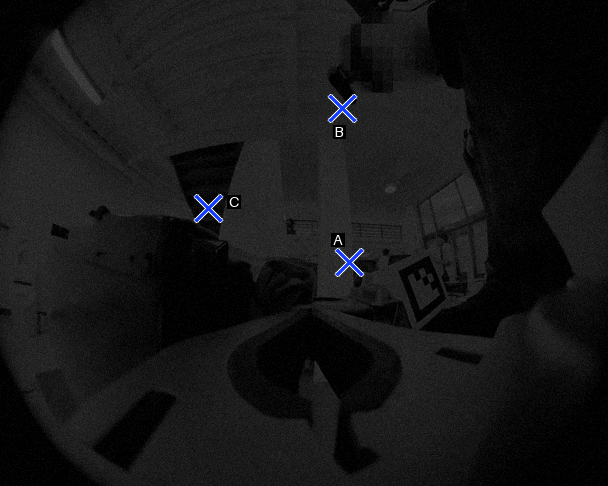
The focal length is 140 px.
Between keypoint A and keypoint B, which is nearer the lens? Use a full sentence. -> Looking at keypoint B and keypoint A, what sits nearer the lens is keypoint A.
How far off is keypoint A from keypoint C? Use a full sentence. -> Taking depth into account, keypoint C and keypoint A are 2.62 m apart.
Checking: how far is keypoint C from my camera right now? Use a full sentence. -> The estimated depth of keypoint C from the camera is 2.31 m.
